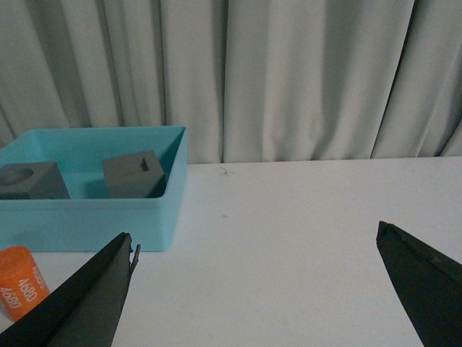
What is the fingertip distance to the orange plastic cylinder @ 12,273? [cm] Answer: It measures 33.1 cm.
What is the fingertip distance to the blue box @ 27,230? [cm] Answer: It measures 42.7 cm.
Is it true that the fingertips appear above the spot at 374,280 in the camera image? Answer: Yes.
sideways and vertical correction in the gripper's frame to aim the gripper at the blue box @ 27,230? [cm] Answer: It's 27.4 cm left and 21.8 cm down in the gripper's frame.
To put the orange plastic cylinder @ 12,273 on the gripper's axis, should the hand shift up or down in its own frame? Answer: Move the gripper down.
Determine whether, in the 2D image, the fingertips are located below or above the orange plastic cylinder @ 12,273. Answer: The fingertips appear above the orange plastic cylinder @ 12,273 in the 2D image.
